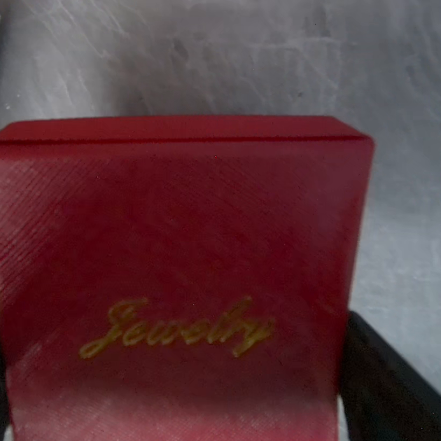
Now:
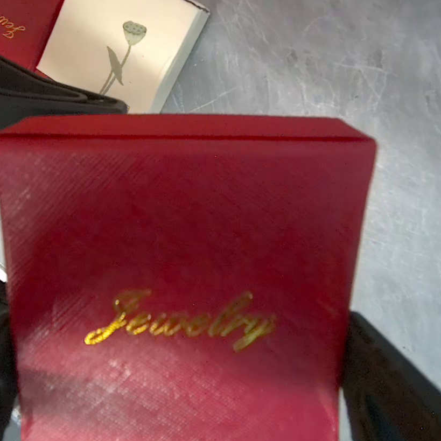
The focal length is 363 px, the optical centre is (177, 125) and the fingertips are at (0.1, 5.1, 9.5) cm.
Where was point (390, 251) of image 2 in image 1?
[397, 316]
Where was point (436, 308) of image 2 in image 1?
out of view
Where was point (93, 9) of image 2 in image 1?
out of view
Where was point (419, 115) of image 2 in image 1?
[402, 100]
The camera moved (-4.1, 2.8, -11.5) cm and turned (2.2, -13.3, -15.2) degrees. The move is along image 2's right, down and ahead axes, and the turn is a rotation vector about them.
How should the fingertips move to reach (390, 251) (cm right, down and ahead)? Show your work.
In image 1: (397, 316)
Lens distortion: small
Corrected for the turn = (397, 316) rotated by (-2.2, 13.3, 15.2) degrees = (463, 445)
Disparity in y = 445 − 251 = 194 px
Pixels from centre = 445 − 125 = 320 px
Depth = (focal length × move down − pixels from centre × move ahead) ÷ disparity = (363 × 2.8 − 320 × (-11.5)) ÷ 194 = (1016.4 − (-3680)) ÷ 194 = 4696.4 ÷ 194 = 24.2 cm
Right of the camera ≈ 14.2 cm
Down from the camera ≈ 7.8 cm
From the fingertips = (right, down, depth) − fingertips = (14.2, 7.8, 24.2) − (0.1, 5.1, 9.5) = (14.1, 2.7, 14.7) cm
Between the fingers? no
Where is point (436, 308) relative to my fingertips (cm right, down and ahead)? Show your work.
In image 1: out of view, so can't triangulate
Estimated depth ≈ 23.7 cm
Right of the camera ≈ 17.0 cm
Down from the camera ≈ 11.2 cm
From the fingertips = (right, down, depth) − fingertips = (17.0, 11.2, 23.7) − (0.1, 5.1, 9.5) = (16.9, 6.1, 14.2) cm
Between the fingers? no
